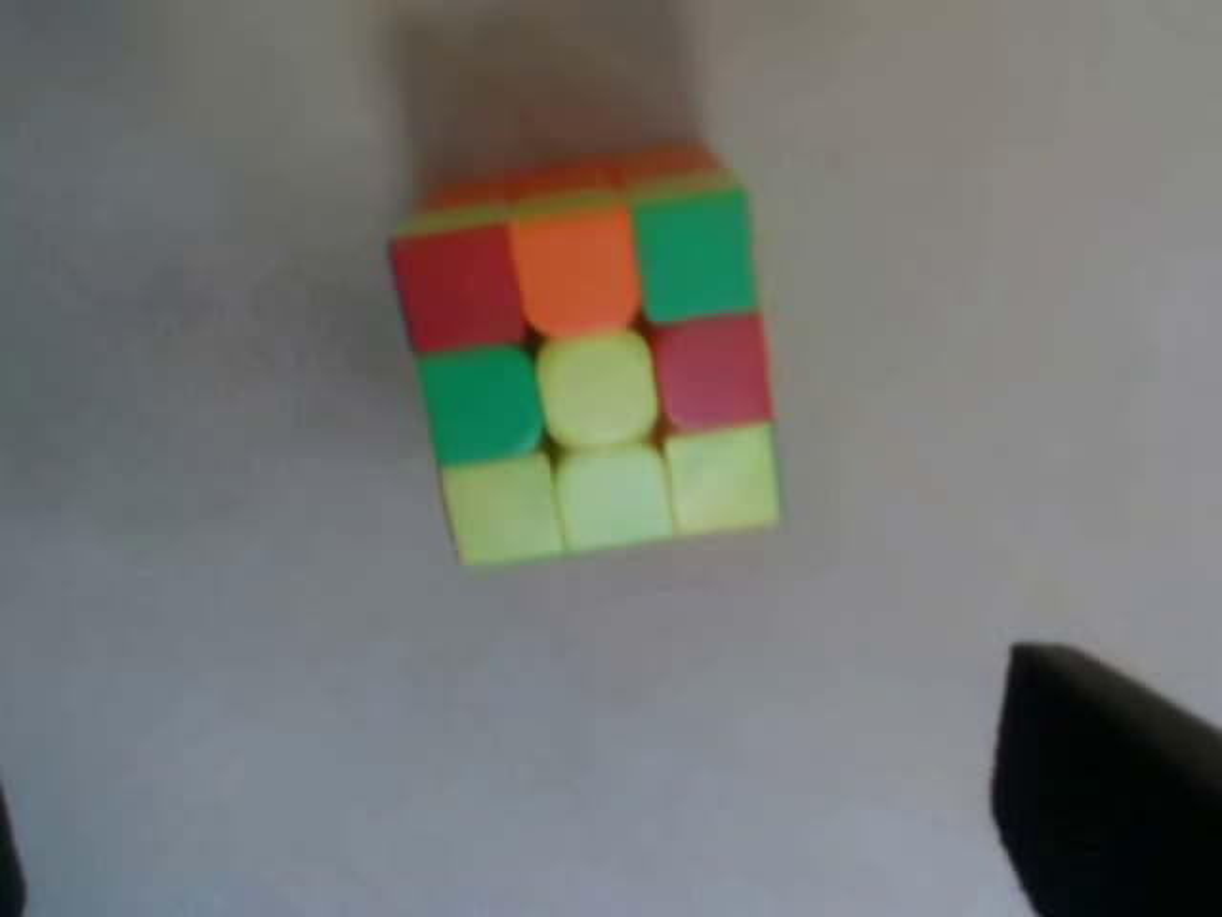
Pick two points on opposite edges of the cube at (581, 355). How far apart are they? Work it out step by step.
Actual span ≈ 5.4 cm
Endpoints: (421, 379), (760, 330)
Apparent span = √((760 − 421)² + (379 − 330)²) = 343 px
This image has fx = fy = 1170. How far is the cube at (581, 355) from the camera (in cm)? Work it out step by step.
Distance = focal length × actual span ÷ apparent span = 1170 × 5.4 ÷ 343 = 18.4 cm
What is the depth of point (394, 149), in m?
0.23
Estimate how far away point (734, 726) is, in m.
0.28
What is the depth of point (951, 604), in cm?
27.1
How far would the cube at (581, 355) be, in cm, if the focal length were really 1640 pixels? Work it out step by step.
Distance = focal length × actual span ÷ apparent span = 1640 × 5.4 ÷ 343 = 25.8 cm
